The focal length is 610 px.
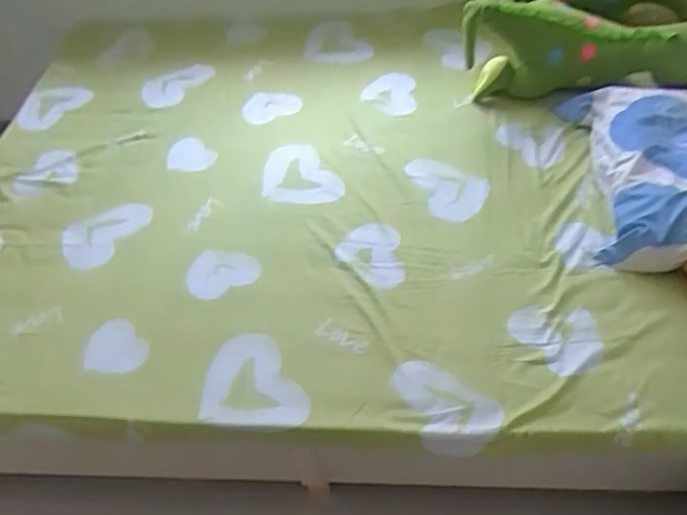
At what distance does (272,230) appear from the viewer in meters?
1.427

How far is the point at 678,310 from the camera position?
114.7 centimetres

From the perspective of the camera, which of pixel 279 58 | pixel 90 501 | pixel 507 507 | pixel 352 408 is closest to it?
pixel 352 408

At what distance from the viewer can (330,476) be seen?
1267mm

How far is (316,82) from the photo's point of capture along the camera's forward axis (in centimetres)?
176.2

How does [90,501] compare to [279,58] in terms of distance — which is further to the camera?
[279,58]

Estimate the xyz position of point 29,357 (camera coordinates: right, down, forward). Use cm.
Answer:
(-60.1, 19.7, 120.3)

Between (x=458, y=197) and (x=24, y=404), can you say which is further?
(x=458, y=197)

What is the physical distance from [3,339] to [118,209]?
13.95 inches

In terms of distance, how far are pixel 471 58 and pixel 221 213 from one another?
2.408ft

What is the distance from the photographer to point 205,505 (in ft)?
4.456

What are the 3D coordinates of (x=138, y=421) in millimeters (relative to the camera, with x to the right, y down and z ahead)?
(-375, 304, 1124)

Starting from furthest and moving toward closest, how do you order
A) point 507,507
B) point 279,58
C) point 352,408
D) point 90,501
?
point 279,58 → point 90,501 → point 507,507 → point 352,408

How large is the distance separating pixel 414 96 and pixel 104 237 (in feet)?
2.722

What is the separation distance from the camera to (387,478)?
4.131 feet

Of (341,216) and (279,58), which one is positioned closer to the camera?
(341,216)

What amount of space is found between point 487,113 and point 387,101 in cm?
25.9

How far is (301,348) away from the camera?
1.208 metres

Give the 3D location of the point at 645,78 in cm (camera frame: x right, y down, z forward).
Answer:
(72.0, -41.8, 147.5)

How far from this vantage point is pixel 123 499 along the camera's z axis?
1.376 metres

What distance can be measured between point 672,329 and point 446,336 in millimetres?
428

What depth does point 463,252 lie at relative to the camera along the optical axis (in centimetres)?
132.2

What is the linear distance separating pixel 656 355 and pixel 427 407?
0.434m
